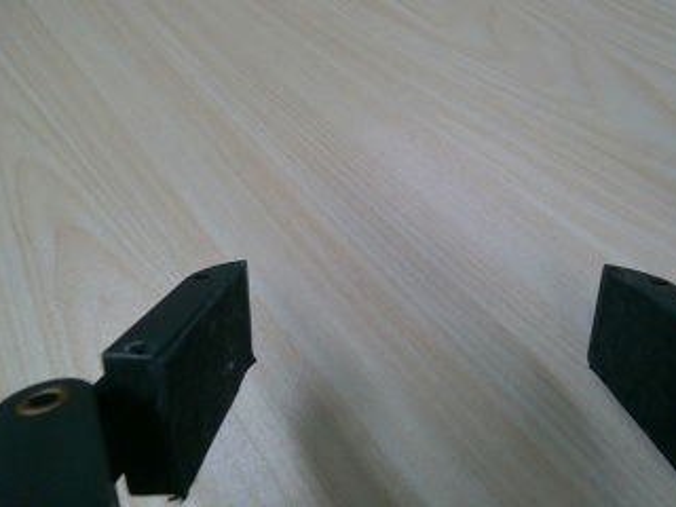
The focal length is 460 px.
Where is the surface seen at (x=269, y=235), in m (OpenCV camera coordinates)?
(-0.021, -0.005, 0.142)

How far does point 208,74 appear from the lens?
18.8cm

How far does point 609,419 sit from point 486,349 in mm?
31

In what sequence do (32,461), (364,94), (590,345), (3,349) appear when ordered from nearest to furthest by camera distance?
(32,461) < (590,345) < (3,349) < (364,94)

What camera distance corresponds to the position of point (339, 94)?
0.556 feet

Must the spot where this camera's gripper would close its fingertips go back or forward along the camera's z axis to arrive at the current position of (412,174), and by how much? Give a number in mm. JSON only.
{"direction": "forward", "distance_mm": 33}

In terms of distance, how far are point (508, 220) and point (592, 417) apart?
56 mm

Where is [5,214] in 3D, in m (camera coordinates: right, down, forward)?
(-0.114, -0.013, 0.166)

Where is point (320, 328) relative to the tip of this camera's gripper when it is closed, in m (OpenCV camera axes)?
(-0.023, 0.012, 0.013)

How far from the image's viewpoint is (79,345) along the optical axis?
13.5cm

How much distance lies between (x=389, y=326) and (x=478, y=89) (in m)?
0.094

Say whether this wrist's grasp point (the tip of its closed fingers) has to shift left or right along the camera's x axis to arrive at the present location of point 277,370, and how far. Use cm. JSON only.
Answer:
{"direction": "left", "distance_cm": 3.3}

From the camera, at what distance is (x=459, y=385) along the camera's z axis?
11.0 centimetres

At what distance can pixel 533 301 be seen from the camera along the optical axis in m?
0.117

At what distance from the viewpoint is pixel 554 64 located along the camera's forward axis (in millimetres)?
159

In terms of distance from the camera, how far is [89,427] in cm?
5.7

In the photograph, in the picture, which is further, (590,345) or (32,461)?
(590,345)

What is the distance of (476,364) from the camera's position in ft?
0.365

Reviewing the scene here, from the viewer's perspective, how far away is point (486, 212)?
13.3 centimetres

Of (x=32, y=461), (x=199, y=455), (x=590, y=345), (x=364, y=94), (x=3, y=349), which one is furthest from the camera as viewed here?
(x=364, y=94)

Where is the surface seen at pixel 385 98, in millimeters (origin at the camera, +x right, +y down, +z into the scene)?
(17, -56, 164)

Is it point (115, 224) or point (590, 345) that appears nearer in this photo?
point (590, 345)

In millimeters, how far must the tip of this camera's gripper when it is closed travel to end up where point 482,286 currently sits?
23

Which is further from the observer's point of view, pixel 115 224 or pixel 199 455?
pixel 115 224

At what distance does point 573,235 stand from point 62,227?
6.33 inches

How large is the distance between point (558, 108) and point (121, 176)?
0.499ft

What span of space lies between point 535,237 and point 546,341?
0.100 ft
